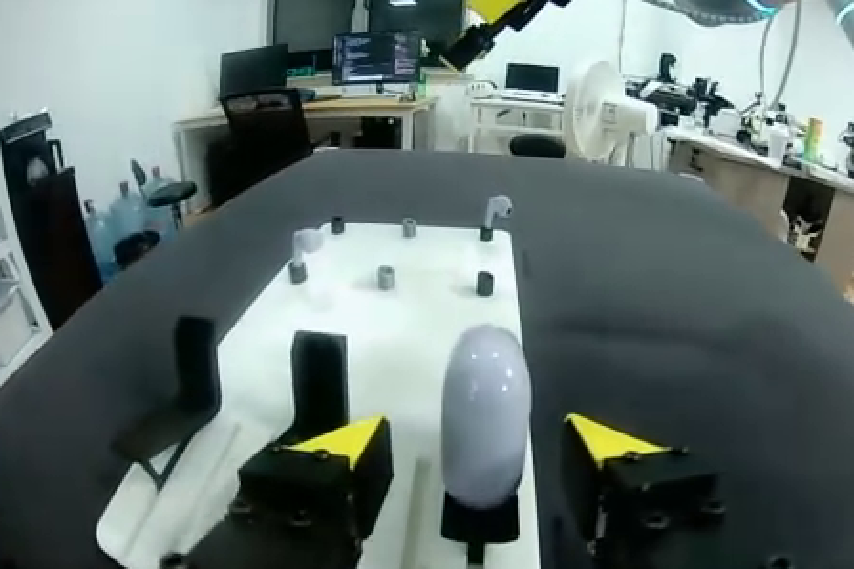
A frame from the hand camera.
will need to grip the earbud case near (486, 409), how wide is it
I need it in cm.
Around 2.2 cm, I'd say.
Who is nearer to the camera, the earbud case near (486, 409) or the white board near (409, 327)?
The earbud case is the nearer one.
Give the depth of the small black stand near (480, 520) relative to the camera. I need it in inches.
The camera is 3.6 in from the small black stand near (480, 520).
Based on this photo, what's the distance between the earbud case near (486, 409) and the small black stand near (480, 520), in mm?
Around 33 mm.
